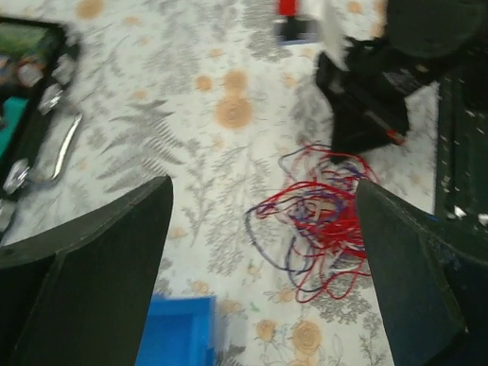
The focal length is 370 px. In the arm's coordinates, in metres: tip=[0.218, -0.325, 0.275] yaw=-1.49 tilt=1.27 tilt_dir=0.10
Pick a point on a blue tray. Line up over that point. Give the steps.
Blue tray: pixel (179, 325)
Going straight down, the gripper lands at: (282, 253)
Error right in the picture ≈ -0.103 m
Error up in the picture ≈ -0.069 m
Picture right, in the arm's axes = (cos(yaw), sin(yaw)) = (cos(-1.49), sin(-1.49)) = (0.081, -0.997)
Picture up, in the arm's axes = (-sin(yaw), cos(yaw)) = (0.997, 0.081)
Move = error right · picture right + error up · picture up = -0.103 · (0.081, -0.997) + (-0.069) · (0.997, 0.081) = (-0.077, 0.097) m
New position = tip + move = (0.218, -0.325) + (-0.077, 0.097) = (0.141, -0.228) m
Length of the move = √((-0.077)² + 0.097²) = 0.124 m
Lined up already (within 0.02 m)? 0.124 ≥ 0.02, so no
